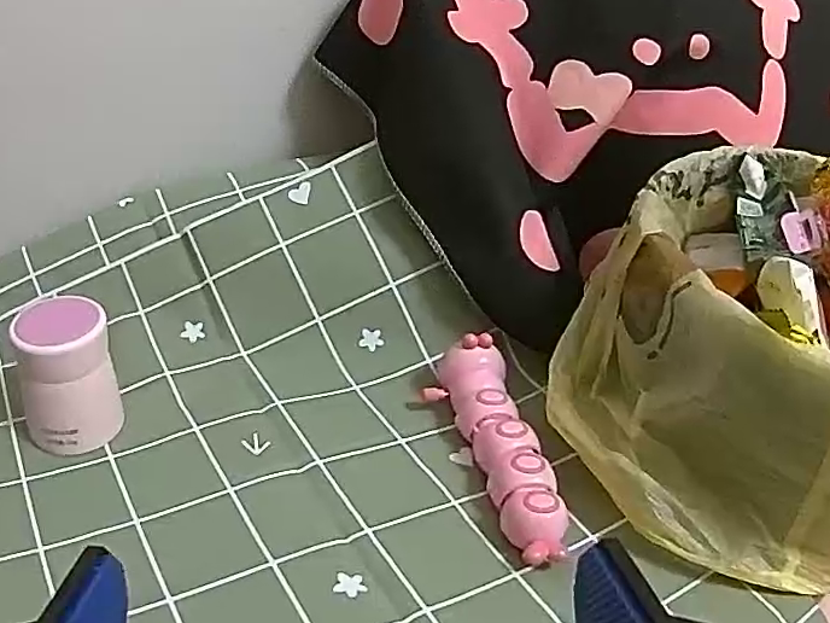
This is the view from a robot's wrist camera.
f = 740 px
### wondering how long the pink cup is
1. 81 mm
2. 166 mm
1

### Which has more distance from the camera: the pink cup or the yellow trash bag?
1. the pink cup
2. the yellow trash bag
1

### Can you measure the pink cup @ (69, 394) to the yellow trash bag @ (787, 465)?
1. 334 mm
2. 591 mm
1

